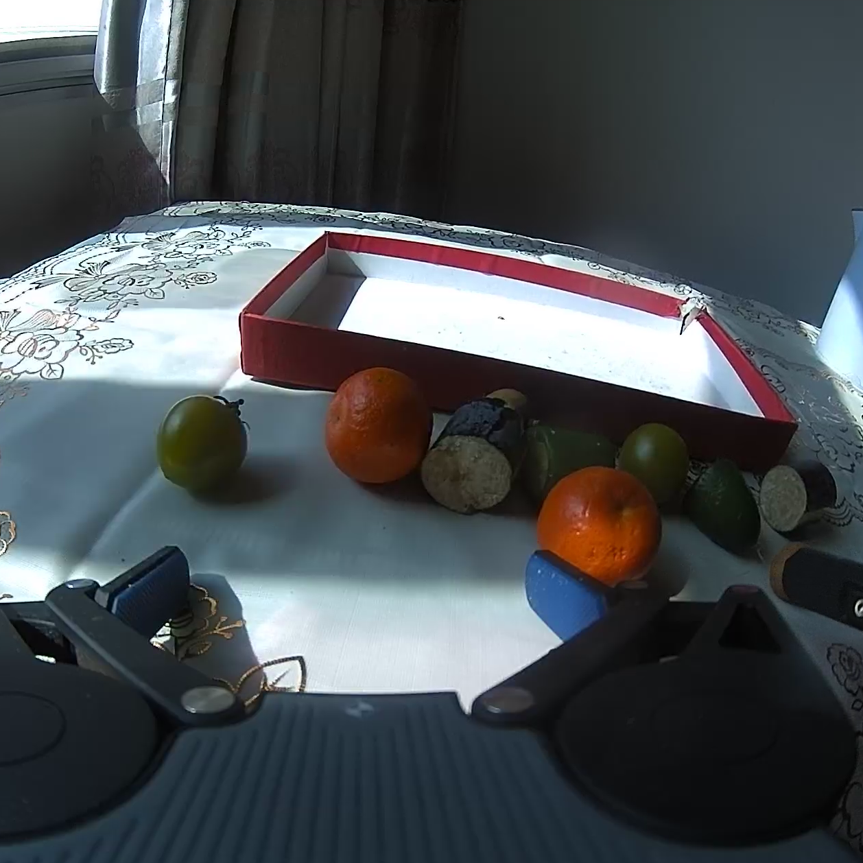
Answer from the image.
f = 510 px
If you traced a finger across the picture starting from its right side, would it hit the green tomato at (202, 445) after the orange at (378, 426)? Answer in JSON. Answer: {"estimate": "yes"}
After trading the spots of the green tomato at (202, 445) and the orange at (378, 426), which way would the green tomato at (202, 445) have moved in the picture, left or right? Answer in JSON. Answer: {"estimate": "right"}
